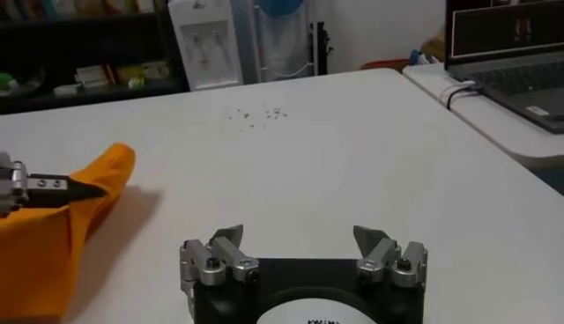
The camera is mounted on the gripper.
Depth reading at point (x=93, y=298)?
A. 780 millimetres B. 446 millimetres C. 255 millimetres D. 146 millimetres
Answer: C
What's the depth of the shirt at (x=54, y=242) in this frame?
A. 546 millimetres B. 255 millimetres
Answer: B
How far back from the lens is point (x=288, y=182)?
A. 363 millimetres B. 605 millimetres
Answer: A
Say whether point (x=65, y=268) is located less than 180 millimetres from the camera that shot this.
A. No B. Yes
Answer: A
